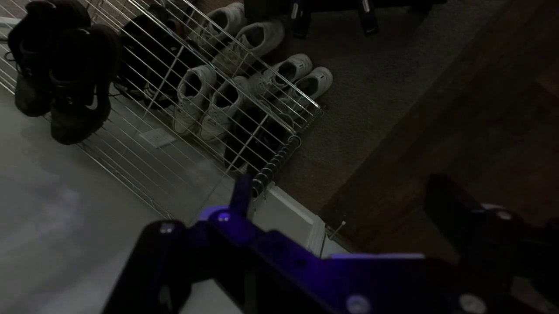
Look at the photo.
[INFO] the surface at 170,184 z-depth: 996 mm
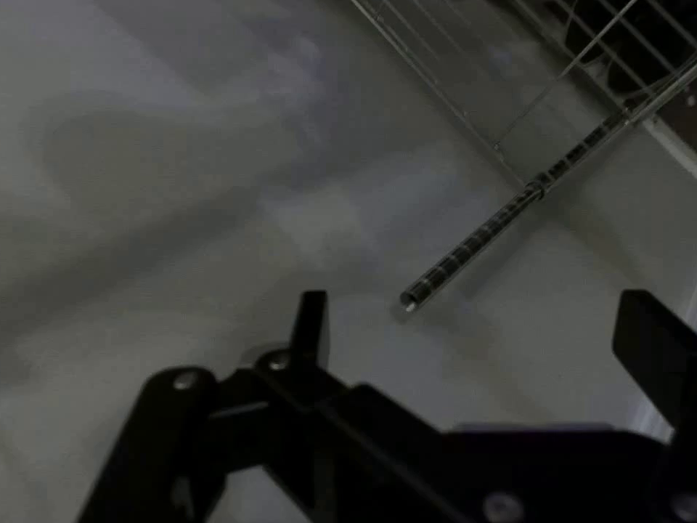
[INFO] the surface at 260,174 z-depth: 542 mm
